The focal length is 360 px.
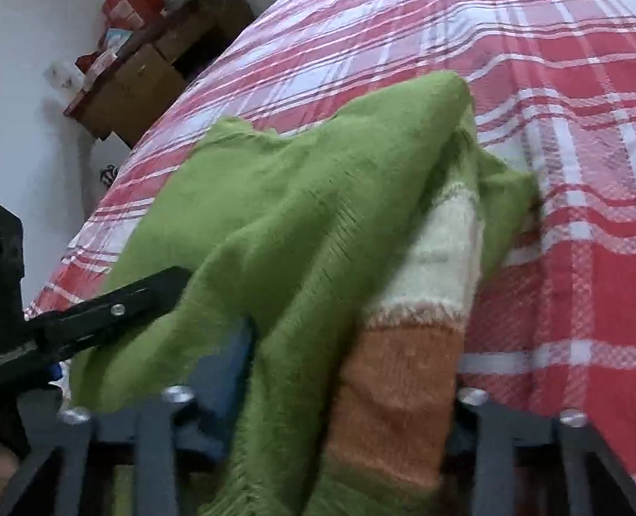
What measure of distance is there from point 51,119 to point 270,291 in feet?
6.960

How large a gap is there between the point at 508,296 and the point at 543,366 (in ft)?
0.099

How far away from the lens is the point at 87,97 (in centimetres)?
137.2

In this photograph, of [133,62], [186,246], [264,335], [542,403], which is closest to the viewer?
[542,403]

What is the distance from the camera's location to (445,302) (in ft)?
0.279

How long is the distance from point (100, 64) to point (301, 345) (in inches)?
67.97

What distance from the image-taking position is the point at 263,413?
0.096 meters

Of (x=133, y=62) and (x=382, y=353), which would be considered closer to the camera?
(x=382, y=353)

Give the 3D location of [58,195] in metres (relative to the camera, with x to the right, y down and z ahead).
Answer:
(-1.417, -0.316, 1.544)

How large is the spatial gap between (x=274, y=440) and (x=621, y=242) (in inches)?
5.23

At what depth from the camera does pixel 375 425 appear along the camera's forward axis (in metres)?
0.080

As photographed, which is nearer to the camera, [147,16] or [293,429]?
[293,429]

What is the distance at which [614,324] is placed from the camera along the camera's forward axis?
0.082m

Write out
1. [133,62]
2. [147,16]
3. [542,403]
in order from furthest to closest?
[147,16], [133,62], [542,403]

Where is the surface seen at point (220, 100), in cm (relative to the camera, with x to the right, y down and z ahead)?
(-12.7, -20.1, 41.5)

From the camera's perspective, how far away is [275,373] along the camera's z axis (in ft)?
0.321

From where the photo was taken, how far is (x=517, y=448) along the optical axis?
64 millimetres

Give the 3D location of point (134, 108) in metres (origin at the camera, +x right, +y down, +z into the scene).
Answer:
(-0.858, -0.683, 1.396)

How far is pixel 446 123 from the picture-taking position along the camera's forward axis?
0.108 metres

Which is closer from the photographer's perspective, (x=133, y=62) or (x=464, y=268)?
(x=464, y=268)

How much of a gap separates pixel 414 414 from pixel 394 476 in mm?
16

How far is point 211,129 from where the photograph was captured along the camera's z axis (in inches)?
10.48
